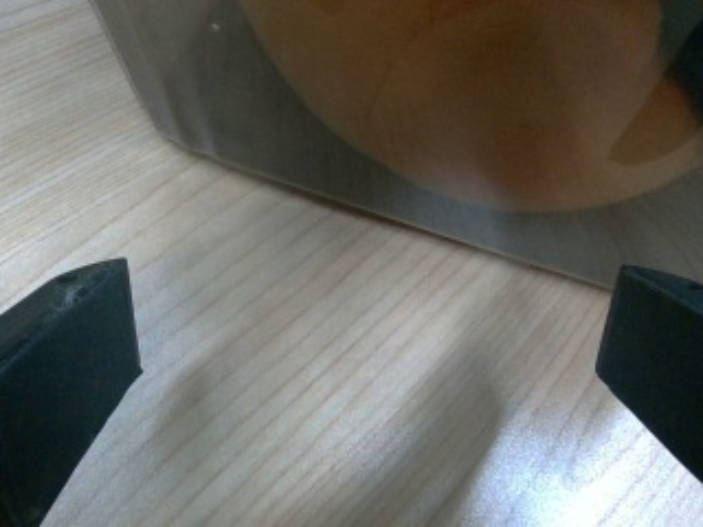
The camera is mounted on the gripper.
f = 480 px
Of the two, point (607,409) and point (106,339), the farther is point (607,409).
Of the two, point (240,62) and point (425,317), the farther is point (425,317).
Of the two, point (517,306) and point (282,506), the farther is point (517,306).
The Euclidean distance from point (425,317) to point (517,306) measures 26 millimetres.
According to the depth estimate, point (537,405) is 121 millimetres from the camera.
